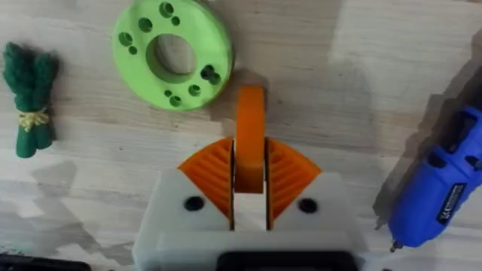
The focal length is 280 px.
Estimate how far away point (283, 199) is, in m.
0.130
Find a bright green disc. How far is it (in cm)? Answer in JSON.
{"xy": [153, 18], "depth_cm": 18.9}
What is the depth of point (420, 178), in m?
0.248
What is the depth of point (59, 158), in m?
0.289
